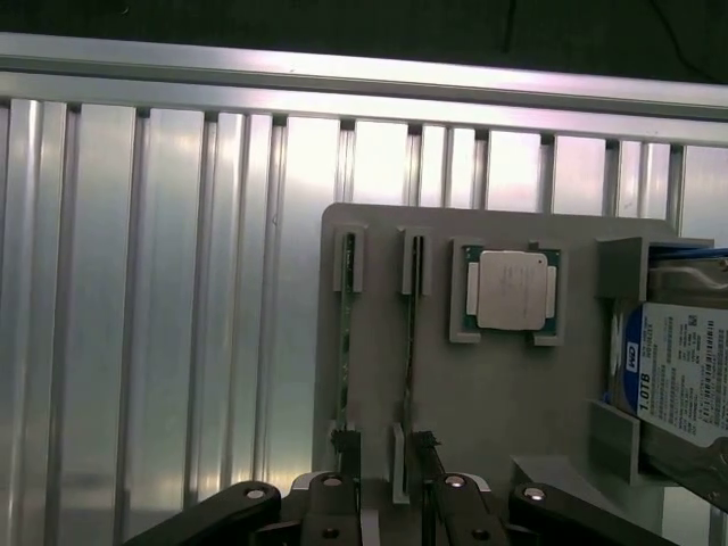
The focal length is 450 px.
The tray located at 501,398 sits 0.258 m from the camera.
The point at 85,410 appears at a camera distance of 0.259 m.
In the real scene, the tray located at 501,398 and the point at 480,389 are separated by 0.013 m, point to point.
